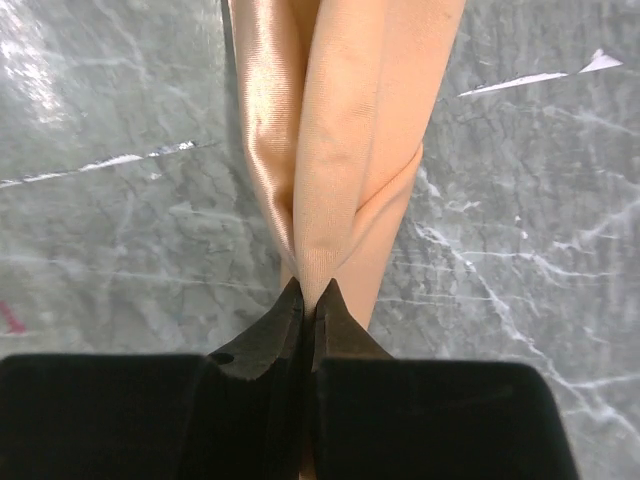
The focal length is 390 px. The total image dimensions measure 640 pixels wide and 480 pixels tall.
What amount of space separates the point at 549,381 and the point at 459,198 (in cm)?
14.4

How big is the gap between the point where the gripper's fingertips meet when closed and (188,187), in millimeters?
62

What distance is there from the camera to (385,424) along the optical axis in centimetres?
3.0

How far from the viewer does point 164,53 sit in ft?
0.46

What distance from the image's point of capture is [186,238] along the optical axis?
0.16 meters

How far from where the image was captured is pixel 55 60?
0.430 feet

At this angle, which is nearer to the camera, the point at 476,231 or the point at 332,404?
the point at 332,404

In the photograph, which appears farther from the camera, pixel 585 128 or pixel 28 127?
pixel 585 128

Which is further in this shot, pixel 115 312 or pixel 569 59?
pixel 569 59

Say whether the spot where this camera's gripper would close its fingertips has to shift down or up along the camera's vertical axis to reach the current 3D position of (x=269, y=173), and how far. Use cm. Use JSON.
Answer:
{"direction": "up", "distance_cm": 3.9}

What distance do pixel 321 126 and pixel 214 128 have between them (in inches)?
1.93

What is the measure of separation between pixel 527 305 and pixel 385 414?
8.84 inches

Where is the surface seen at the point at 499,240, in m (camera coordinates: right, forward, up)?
(0.091, 0.207, -0.001)

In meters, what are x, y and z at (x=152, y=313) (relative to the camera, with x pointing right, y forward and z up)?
(-0.072, 0.161, -0.031)

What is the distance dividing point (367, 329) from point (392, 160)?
8.5cm

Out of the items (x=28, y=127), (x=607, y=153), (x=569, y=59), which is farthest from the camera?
(x=607, y=153)

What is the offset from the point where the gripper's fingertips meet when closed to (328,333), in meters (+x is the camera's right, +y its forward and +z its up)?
(0.006, -0.059, -0.004)

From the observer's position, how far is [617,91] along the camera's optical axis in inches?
8.19

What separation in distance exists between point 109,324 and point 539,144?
218 mm

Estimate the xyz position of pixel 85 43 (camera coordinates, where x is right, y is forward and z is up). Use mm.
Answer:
(-83, 132, 66)

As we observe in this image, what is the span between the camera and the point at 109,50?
0.443ft

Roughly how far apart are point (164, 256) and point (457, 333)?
0.15 m

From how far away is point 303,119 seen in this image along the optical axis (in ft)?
0.41

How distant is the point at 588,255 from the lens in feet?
0.76

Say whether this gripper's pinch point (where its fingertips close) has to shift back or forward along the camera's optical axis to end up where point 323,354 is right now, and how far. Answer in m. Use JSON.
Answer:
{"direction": "back", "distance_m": 0.071}

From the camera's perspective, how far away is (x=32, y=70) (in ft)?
0.43

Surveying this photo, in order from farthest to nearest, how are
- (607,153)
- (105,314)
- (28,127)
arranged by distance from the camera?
(607,153), (105,314), (28,127)
